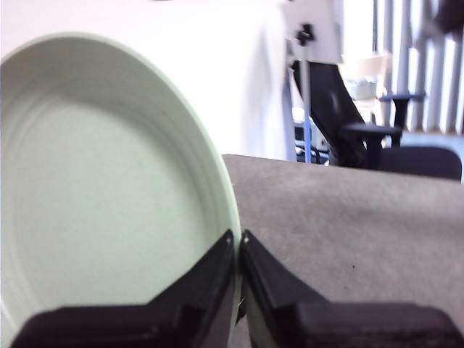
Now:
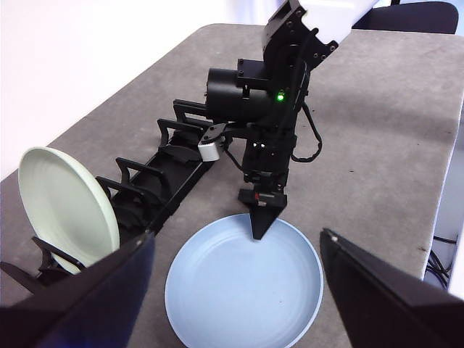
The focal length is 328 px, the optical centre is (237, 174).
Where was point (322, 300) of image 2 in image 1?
out of view
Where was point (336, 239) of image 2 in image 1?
on the gripper
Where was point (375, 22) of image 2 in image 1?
[380, 161]
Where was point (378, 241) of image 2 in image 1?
out of view
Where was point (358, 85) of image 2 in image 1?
[400, 238]
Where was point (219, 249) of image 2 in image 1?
out of view
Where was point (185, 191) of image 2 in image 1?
out of view
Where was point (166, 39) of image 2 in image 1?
hidden
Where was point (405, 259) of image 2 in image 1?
out of view
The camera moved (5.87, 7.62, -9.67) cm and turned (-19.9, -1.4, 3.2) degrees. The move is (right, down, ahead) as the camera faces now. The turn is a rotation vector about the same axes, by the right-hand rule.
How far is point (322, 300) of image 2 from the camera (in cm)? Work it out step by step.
Match in image 1: out of view, so can't triangulate
Depth by eye ≈ 40.4 cm
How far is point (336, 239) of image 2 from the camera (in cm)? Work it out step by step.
Match in image 1: it moves with the camera, so can't triangulate
Depth by eye ≈ 11.7 cm
